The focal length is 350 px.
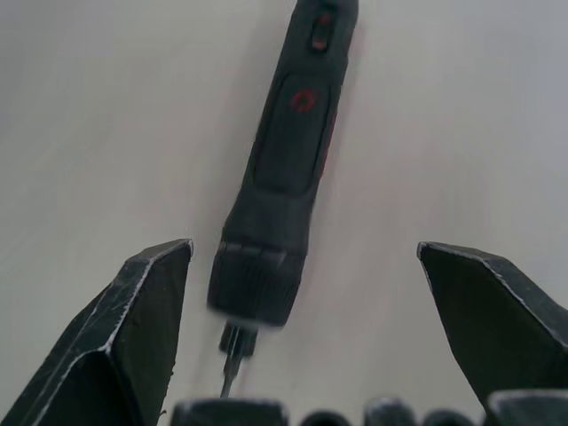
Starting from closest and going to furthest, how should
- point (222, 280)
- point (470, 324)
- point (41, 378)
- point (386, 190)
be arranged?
point (41, 378) → point (470, 324) → point (222, 280) → point (386, 190)

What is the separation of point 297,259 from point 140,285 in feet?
0.254

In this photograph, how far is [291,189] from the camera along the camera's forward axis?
0.469 ft

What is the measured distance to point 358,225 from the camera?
6.42 inches

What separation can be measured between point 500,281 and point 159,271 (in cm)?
7.2

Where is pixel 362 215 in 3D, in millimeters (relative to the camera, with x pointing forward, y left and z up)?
(165, -37, -2)

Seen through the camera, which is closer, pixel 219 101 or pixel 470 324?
pixel 470 324

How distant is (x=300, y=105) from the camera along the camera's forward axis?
152mm

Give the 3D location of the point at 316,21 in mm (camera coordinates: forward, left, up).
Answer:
(160, -15, 87)

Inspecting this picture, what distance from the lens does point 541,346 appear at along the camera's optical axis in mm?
60

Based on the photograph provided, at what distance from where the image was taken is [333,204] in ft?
0.550

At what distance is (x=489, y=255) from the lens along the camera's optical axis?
7.9 centimetres

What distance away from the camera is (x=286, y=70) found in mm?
158

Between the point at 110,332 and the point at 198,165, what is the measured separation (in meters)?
0.125

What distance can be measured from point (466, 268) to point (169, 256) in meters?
0.071

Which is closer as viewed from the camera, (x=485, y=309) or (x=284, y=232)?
(x=485, y=309)

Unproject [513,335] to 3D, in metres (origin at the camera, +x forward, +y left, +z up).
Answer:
(0.066, -0.044, -0.024)

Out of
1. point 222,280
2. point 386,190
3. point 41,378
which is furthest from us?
point 386,190

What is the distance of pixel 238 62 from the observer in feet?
0.608

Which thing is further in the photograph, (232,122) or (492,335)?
(232,122)

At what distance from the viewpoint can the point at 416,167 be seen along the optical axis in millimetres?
172

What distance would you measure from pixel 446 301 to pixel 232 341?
0.087 meters

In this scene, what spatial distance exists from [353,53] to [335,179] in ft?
0.232
